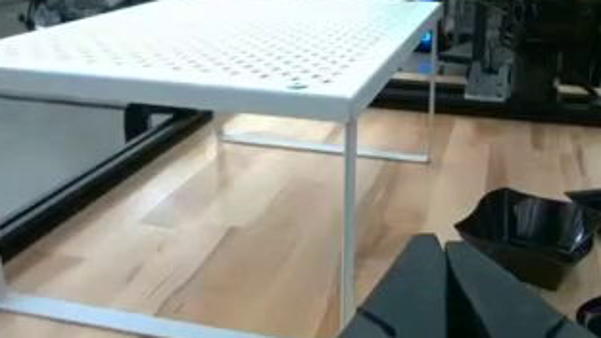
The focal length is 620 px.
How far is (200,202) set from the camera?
1.757 feet

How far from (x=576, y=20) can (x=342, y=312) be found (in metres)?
0.496

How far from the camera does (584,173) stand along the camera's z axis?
1.854 feet

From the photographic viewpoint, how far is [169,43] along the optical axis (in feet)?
1.279

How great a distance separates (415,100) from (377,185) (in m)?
0.225

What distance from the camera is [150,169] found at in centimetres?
59.2

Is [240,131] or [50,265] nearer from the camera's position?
[50,265]

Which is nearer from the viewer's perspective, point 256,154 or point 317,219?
point 317,219

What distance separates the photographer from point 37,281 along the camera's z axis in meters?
0.441

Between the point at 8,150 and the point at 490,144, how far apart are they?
1.974m

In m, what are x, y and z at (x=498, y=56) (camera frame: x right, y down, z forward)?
(0.249, -0.142, 0.755)

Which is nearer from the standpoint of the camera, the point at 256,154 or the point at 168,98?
the point at 168,98

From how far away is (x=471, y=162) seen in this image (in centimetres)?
59.2

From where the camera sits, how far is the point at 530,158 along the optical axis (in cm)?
59.5

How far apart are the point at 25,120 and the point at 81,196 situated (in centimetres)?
210.9

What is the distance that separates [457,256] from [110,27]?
0.384m

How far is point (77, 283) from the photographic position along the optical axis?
43.9 centimetres

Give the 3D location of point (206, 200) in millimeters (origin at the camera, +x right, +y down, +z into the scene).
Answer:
(-76, 26, 539)

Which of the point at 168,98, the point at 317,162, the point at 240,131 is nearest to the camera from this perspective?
the point at 168,98

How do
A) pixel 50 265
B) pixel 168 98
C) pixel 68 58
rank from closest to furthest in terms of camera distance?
pixel 168 98, pixel 68 58, pixel 50 265

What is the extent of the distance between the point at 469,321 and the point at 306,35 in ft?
1.146

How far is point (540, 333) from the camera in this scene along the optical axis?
0.224 ft

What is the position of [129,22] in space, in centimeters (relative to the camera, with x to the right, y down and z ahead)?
(-11.5, -10.1, 44.7)
